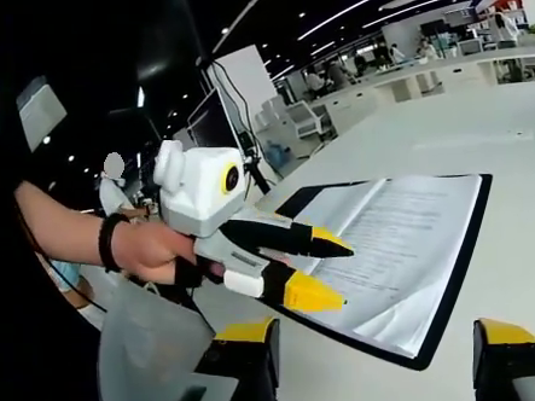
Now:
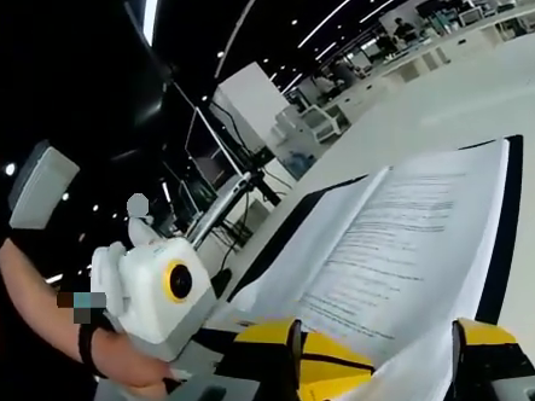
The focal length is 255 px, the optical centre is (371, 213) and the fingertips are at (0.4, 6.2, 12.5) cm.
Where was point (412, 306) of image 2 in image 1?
[409, 274]
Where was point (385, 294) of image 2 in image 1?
[390, 264]
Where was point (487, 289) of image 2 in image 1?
[453, 274]
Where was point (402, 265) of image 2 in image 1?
[403, 248]
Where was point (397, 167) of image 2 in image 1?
[395, 180]
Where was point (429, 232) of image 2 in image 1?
[421, 229]
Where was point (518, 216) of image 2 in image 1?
[478, 233]
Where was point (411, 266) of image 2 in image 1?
[409, 249]
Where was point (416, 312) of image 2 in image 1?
[411, 278]
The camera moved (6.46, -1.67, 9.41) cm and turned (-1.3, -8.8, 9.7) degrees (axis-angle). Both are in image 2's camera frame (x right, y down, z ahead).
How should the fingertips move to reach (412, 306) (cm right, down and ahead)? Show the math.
Match in image 1: (409, 274)
Lens distortion: small
Without the rotation = (409, 274) rotated by (1.3, 8.8, -9.7) degrees = (460, 259)
Shift in x = 460 - 412 = 48 px
Pixels from centre = 460 - 371 = 89 px
Depth = (focal length × move right - pixels from centre × move ahead) / shift = (255 × 6.46 - 89 × 9.41) / 48 = (1647.3 - 837.49) / 48 = 809.81 / 48 = 16.9 cm
Right of the camera ≈ 2.9 cm
Down from the camera ≈ 6.5 cm
Offset = (right, down, depth) - fingertips = (2.9, 6.5, 16.9) - (0.4, 6.2, 12.5) = (2.5, 0.3, 4.4) cm
Is that point where the fingertips would close? no
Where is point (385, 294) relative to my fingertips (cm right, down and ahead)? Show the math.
Match in image 1: (390, 264)
Lens distortion: small
Without the rotation = (390, 264) rotated by (1.3, 8.8, -9.7) degrees = (438, 252)
Shift in x = 438 - 385 = 53 px
Pixels from centre = 438 - 371 = 67 px
Depth = (focal length × move right - pixels from centre × move ahead) / shift = (255 × 6.46 - 67 × 9.41) / 53 = (1647.3 - 630.47) / 53 = 1016.83 / 53 = 19.2 cm
Right of the camera ≈ 1.1 cm
Down from the camera ≈ 6.3 cm
Offset = (right, down, depth) - fingertips = (1.1, 6.3, 19.2) - (0.4, 6.2, 12.5) = (0.7, 0.1, 6.7) cm
Is that point where the fingertips would close? no
